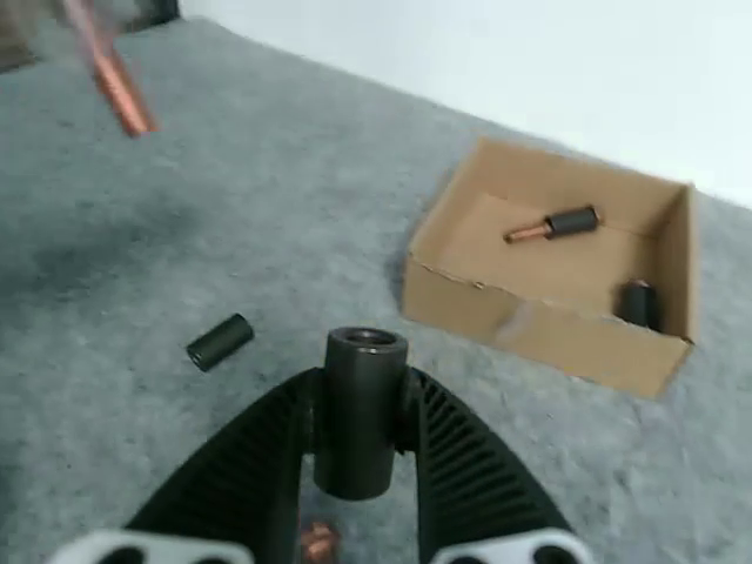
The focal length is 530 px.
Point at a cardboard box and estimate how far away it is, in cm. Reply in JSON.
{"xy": [505, 181], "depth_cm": 40.4}
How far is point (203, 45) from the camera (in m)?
0.63
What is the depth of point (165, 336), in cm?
31.1
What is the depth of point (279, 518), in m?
0.08
